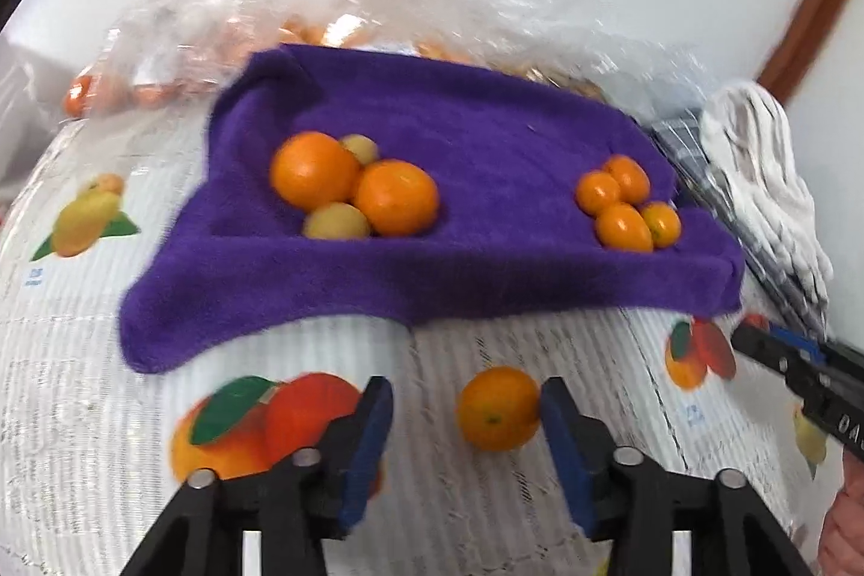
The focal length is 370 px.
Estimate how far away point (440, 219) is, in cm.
19.4
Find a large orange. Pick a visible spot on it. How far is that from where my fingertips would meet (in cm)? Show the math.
Where the fingertips would meet: pixel (466, 387), depth ≈ 13.1 cm
Large orange: pixel (397, 195), depth ≈ 16.0 cm
Ahead = object depth - fingertip depth = 16.0 - 13.1 = 2.9 cm
Right of the fingertips ≈ -3.1 cm
Down from the fingertips ≈ -7.7 cm
Distance = √(ahead² + right² + down²) = √(2.9² + (-3.1)² + (-7.7)²) = 8.8 cm
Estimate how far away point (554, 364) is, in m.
0.17
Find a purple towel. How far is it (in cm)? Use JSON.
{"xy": [504, 147], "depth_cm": 26.3}
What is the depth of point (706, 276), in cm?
20.9
